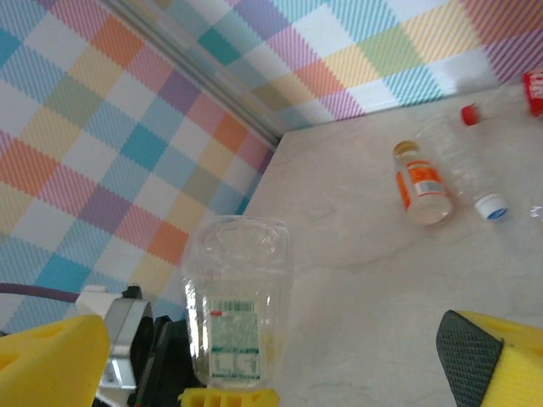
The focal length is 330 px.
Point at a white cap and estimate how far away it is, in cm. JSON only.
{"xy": [490, 207], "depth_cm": 40.8}
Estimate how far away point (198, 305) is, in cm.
17.4
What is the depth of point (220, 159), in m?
0.933
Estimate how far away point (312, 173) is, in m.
0.768
